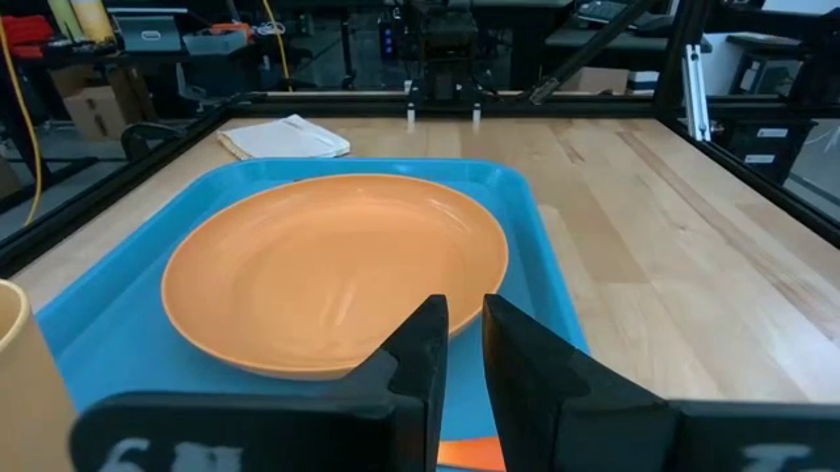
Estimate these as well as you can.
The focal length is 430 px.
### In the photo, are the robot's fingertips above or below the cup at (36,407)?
above

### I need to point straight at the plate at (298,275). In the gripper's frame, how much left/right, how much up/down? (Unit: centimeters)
11 left, then 9 down

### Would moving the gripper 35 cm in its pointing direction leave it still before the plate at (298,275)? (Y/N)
N

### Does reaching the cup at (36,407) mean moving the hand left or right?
left

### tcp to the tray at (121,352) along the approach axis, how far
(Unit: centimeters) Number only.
14

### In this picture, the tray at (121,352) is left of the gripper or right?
left

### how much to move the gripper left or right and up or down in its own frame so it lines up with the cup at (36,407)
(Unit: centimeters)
15 left, then 6 down

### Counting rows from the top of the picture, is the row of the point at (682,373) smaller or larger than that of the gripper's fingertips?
larger

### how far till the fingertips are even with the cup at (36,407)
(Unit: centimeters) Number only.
3

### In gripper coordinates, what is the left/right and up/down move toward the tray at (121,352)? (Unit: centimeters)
21 left, then 11 down

